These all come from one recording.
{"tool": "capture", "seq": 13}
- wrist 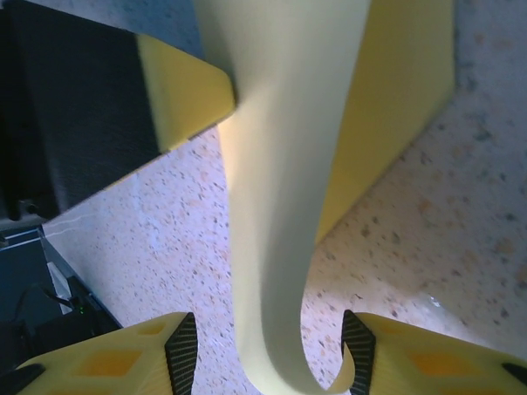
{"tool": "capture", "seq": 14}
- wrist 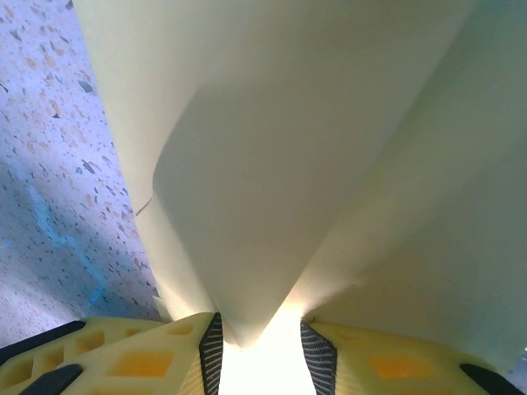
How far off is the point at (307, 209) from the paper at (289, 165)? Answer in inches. ~0.4 inches
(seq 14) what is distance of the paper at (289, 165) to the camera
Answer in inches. ~2.6 inches
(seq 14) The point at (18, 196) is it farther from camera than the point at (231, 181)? yes
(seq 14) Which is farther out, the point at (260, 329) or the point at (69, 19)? the point at (260, 329)
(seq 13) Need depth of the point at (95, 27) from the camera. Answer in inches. ~3.8 inches
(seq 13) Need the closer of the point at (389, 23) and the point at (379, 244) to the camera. the point at (389, 23)
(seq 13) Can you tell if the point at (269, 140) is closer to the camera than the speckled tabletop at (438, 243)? no
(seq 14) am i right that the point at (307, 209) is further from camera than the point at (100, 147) no
